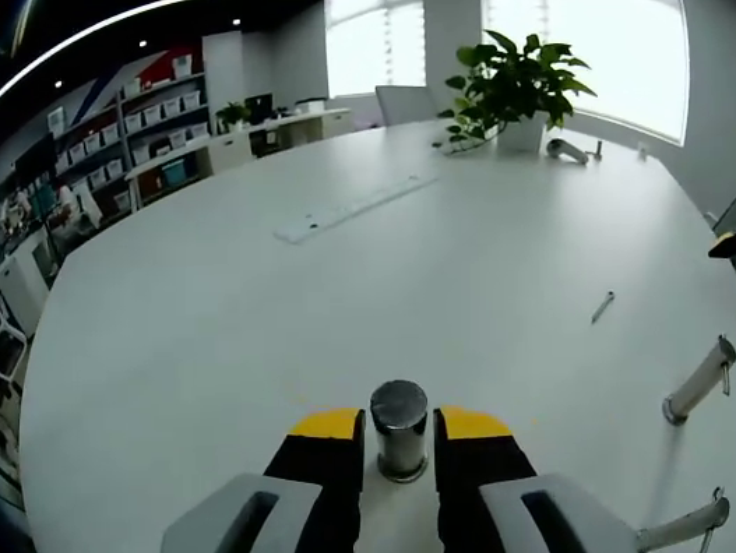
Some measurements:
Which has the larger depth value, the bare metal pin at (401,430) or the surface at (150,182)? surface at (150,182)
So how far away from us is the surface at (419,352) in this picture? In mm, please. 188
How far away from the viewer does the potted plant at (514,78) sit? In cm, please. 56.2
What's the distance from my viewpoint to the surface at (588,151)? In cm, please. 76.0
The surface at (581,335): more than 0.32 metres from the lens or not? no
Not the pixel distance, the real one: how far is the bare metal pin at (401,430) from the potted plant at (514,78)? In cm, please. 81.7
